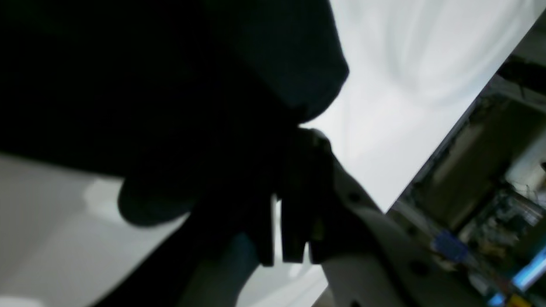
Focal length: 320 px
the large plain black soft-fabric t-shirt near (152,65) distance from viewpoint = 12.4 centimetres
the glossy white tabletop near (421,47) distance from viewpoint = 18.9 centimetres
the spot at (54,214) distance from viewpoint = 13.7 centimetres
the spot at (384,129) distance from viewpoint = 21.9 centimetres
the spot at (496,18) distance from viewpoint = 20.8 centimetres
